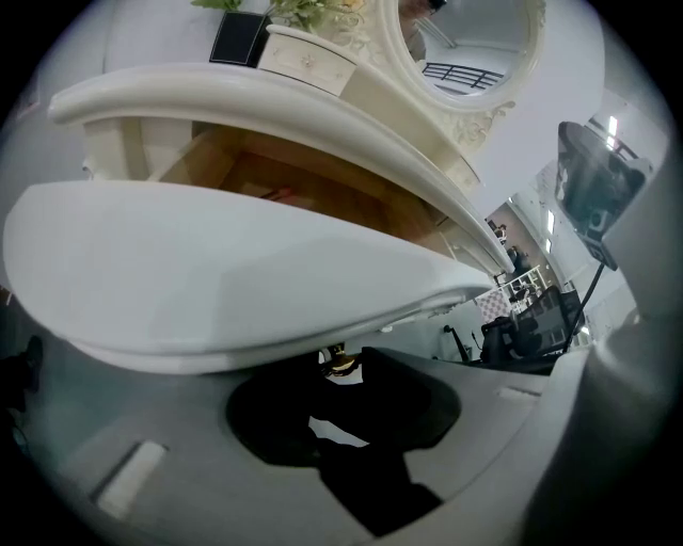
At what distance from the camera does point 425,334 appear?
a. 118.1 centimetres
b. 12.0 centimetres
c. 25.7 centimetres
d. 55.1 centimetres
a.
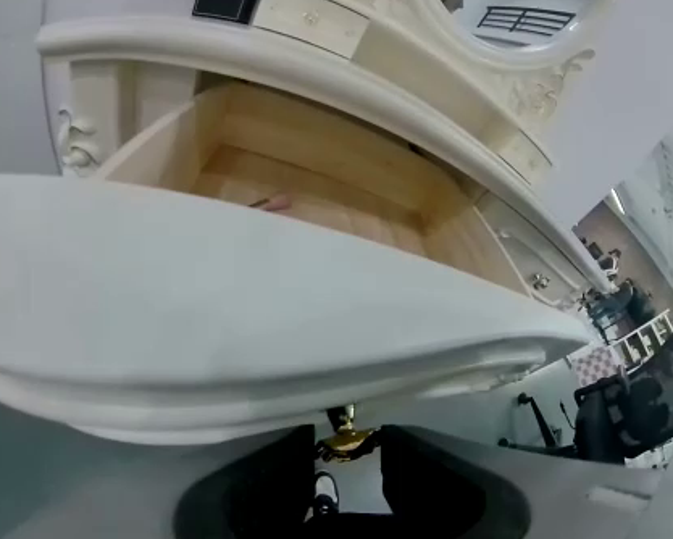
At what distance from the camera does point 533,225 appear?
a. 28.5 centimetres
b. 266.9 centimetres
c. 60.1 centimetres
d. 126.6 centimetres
a.
